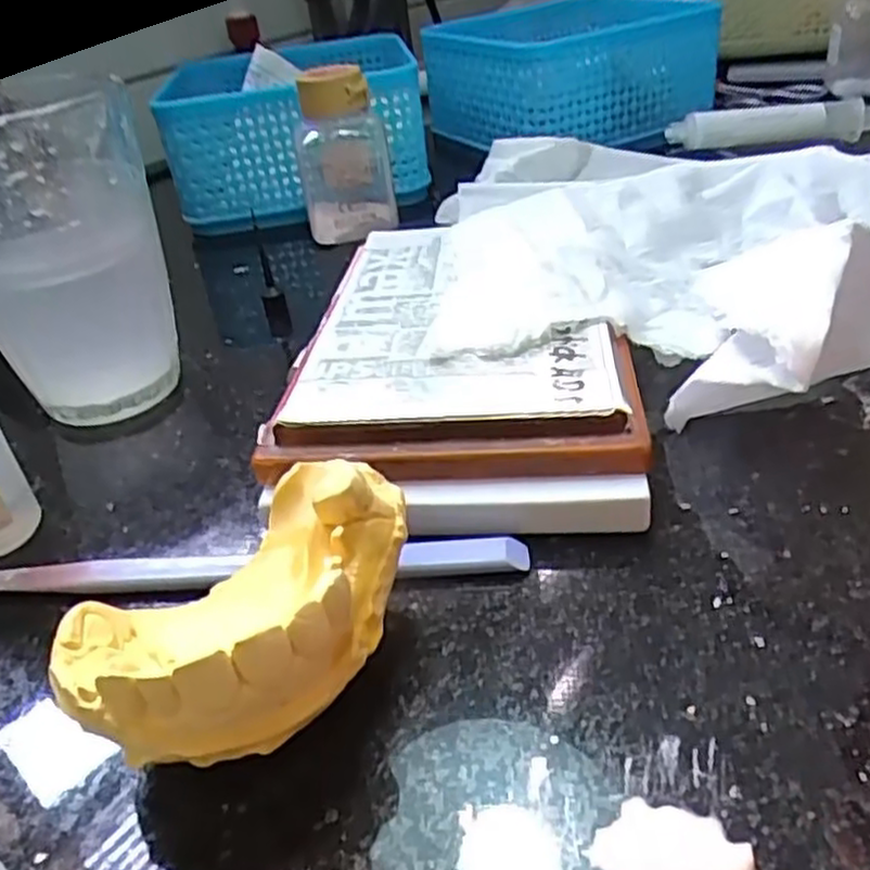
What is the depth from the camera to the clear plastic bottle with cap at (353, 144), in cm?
36.8
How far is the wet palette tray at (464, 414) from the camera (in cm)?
24.5
